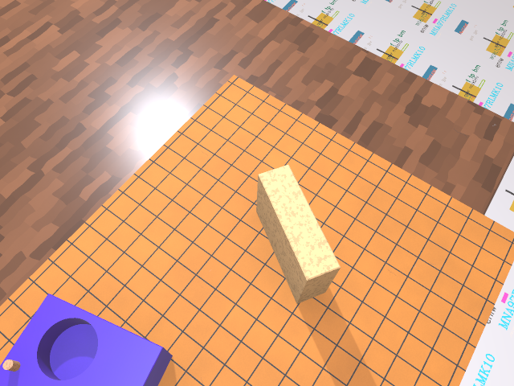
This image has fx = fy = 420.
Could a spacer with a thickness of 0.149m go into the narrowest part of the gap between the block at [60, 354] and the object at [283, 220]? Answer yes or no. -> No
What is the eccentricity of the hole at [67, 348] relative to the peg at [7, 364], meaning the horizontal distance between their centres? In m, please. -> 0.033m
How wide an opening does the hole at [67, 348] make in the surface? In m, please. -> 0.039m
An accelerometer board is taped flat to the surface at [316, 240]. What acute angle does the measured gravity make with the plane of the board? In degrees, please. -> 90°
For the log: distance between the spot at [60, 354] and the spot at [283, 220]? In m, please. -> 0.180m
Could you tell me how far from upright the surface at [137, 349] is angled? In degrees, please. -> 90°
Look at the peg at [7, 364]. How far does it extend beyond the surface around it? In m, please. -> 0.010m
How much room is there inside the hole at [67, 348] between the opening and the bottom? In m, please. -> 0.020m
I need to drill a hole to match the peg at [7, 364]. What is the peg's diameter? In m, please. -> 0.006m
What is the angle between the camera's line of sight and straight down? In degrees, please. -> 28°
